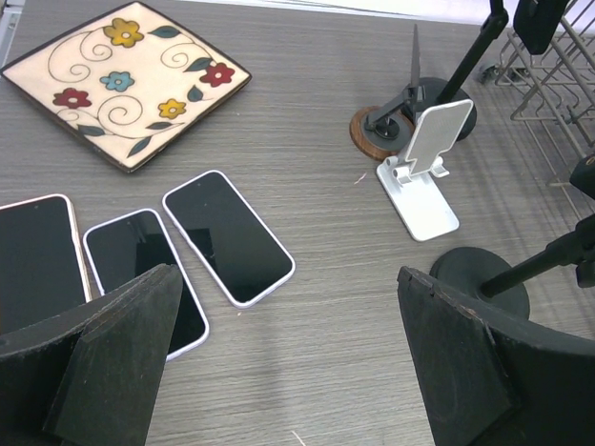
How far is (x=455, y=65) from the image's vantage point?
59.7cm

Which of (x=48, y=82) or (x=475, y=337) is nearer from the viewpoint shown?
(x=475, y=337)

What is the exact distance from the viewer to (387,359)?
1.190 ft

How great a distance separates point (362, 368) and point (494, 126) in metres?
0.407

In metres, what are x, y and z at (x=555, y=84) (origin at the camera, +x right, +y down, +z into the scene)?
(0.409, -0.220, 0.589)

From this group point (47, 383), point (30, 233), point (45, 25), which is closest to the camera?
point (47, 383)

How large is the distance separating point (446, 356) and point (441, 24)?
0.695 m

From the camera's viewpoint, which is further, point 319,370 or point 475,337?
point 319,370

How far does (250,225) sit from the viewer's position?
0.394m

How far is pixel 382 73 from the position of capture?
0.558 metres

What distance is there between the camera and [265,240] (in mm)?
389

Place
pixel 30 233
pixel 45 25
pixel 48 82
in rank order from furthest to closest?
pixel 45 25, pixel 48 82, pixel 30 233

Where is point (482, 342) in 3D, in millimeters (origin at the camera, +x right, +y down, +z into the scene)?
(42, 27, 84)

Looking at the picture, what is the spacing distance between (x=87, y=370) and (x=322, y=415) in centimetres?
29.4

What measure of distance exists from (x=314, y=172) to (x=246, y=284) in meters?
0.164

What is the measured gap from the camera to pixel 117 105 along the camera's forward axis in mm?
440

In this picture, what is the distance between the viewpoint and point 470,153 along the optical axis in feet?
1.675

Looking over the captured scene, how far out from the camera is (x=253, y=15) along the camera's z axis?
572mm

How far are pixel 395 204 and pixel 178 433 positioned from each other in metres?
0.322

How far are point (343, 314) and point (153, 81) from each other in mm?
363

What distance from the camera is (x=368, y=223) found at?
17.01 inches

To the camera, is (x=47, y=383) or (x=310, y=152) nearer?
(x=47, y=383)

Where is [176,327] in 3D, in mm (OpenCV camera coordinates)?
(-109, 94, 335)
